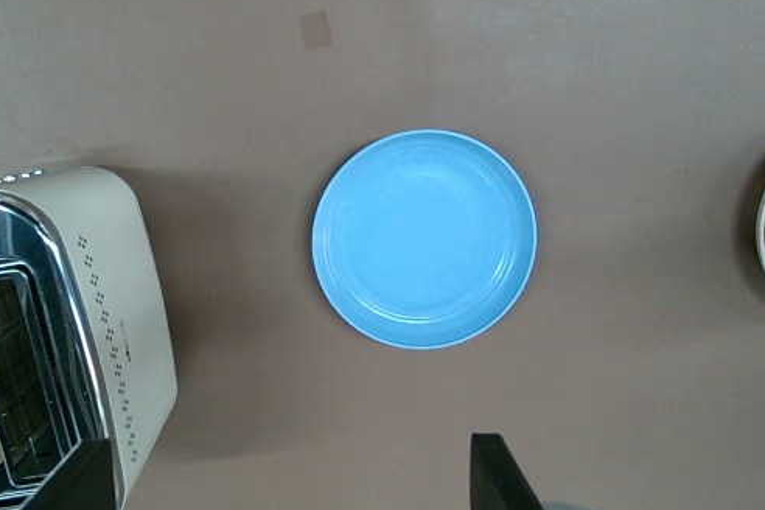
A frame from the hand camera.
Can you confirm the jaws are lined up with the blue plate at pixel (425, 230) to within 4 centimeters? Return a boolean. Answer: False
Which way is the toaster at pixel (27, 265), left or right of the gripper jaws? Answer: left
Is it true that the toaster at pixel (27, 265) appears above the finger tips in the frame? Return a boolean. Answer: True
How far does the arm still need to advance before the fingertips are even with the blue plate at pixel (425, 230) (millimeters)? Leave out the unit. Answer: 383
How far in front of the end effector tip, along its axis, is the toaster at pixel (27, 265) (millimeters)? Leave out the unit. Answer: 200
